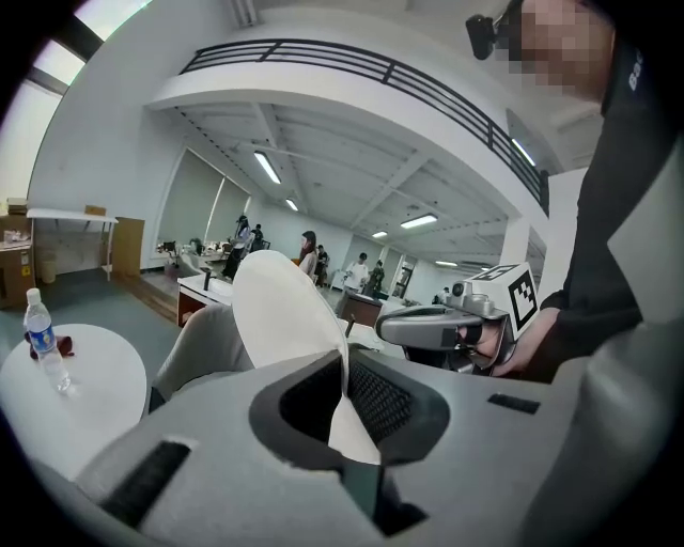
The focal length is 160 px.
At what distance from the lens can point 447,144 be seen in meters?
1.10

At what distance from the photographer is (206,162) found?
2.68m

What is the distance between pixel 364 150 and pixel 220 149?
3.45 meters

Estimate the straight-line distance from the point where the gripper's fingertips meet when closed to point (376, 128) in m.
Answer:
1.80

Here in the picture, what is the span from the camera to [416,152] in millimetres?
1526

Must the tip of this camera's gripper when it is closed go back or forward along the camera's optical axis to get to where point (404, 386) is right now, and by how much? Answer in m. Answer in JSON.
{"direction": "back", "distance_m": 0.051}

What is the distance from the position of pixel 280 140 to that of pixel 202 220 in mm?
3191

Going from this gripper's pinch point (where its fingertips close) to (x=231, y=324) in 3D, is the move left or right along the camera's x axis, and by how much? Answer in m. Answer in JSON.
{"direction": "left", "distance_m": 0.442}

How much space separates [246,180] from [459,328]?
600.0 centimetres

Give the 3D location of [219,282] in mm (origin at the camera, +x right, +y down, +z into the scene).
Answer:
(-1164, 103, 1322)

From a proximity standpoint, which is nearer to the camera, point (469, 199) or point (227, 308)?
point (227, 308)

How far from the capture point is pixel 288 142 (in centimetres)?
214.9

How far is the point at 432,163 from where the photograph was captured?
5.427 feet

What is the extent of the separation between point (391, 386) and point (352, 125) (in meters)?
2.30

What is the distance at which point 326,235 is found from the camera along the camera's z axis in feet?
15.54

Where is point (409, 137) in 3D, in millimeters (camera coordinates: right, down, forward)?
(624, -1236, 1154)

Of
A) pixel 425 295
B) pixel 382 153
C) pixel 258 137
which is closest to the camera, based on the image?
pixel 382 153

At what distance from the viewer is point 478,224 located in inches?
97.67

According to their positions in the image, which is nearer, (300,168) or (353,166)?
(353,166)

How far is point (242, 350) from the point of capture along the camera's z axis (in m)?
0.56

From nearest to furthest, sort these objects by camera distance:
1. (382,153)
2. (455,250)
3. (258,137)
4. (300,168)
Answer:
1. (382,153)
2. (258,137)
3. (300,168)
4. (455,250)

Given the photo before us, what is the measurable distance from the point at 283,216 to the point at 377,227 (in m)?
2.86

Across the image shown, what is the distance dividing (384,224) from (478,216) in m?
2.49

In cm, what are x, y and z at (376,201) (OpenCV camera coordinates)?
(74.0, -149.2, 320.0)

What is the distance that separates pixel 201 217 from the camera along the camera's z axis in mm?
3341

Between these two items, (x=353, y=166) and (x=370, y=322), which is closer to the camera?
(x=353, y=166)

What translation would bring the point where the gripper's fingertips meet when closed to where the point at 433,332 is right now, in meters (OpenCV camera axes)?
(0.078, 0.004, 0.024)
